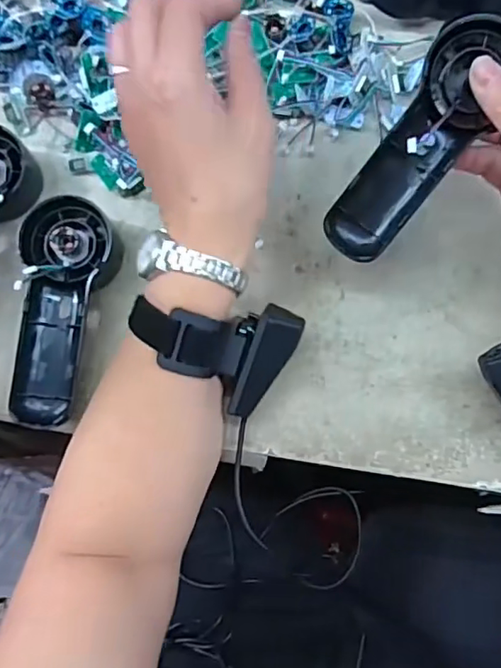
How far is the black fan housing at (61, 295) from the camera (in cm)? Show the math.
Opposite edges: (71, 196), (58, 427)
Actual size ≈ 15.5 cm
Size in the image = √((71 − 58)² + (427 − 196)²) = 231 px
Focal length ≈ 560 px
Distance = focal length × actual size / size in the image = 560 × 15.5 / 231 = 37.6 cm
